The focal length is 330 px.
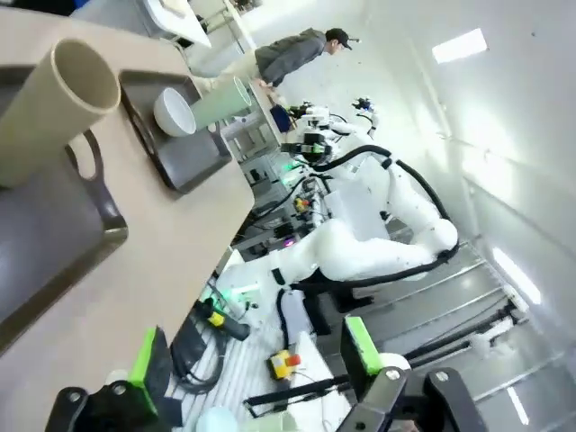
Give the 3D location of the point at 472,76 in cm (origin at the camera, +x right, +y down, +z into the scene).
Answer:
(197.5, -150.1, 273.0)

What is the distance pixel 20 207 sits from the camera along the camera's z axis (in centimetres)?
27.7

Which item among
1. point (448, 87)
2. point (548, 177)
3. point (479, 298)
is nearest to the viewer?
point (548, 177)

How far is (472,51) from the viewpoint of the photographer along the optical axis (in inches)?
95.37

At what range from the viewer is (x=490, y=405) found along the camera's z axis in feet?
8.21

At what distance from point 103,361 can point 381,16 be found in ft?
16.95

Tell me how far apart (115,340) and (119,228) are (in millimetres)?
152

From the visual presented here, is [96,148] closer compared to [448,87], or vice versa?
[96,148]

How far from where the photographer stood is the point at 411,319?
158.03 inches

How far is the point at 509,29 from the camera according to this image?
1784 mm

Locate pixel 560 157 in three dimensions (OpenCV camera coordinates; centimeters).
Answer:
(227.7, -53.5, 192.5)

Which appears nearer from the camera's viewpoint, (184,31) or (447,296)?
(184,31)

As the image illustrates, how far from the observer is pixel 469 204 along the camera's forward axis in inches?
167.80

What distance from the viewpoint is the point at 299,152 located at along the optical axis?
0.93m

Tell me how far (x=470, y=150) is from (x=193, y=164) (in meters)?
3.90

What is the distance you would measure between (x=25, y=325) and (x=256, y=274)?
0.75 meters

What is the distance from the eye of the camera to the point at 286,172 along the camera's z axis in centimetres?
263.9

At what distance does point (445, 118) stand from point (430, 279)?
2.29m

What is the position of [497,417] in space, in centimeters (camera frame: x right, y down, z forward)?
(218.8, 197.2, 236.0)

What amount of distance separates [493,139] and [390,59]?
99.07 inches

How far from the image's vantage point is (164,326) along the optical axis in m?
0.44

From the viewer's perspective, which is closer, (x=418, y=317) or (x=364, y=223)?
(x=364, y=223)

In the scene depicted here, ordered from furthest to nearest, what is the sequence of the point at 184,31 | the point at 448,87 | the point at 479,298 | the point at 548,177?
the point at 479,298 → the point at 448,87 → the point at 548,177 → the point at 184,31
